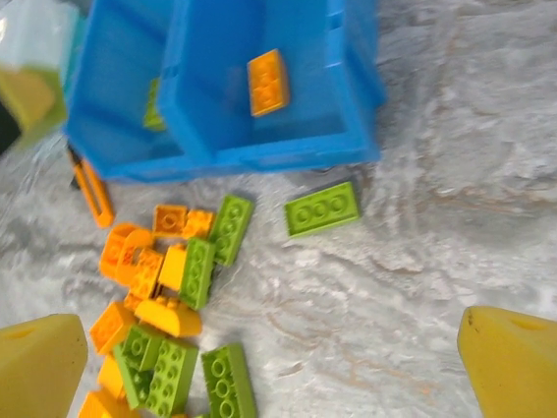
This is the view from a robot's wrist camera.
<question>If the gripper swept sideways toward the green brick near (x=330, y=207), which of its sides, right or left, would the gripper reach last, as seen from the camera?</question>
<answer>right</answer>
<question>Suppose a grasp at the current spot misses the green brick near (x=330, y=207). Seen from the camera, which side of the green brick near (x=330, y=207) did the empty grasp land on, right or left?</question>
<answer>left</answer>
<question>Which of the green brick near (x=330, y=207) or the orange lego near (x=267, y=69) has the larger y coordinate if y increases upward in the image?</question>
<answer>the orange lego</answer>
